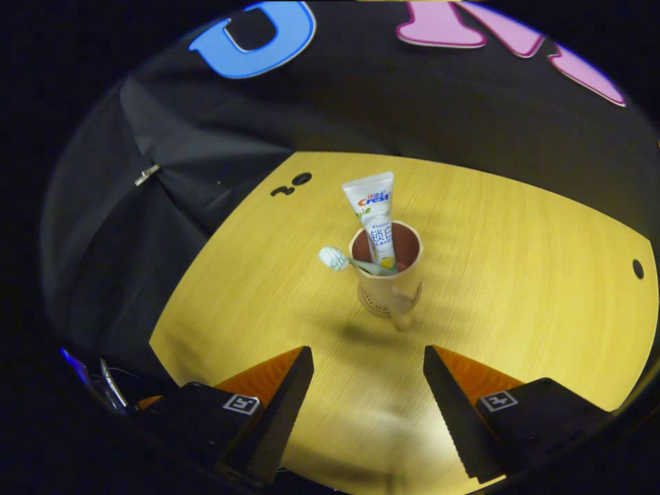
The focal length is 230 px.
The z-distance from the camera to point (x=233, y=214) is 58.4 cm.
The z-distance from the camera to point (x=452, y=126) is 28.8 cm.
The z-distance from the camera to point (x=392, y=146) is 42.9 cm.
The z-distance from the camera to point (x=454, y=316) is 24.8 cm.
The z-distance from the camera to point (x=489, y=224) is 30.5 cm.
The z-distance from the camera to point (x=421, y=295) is 28.2 cm.
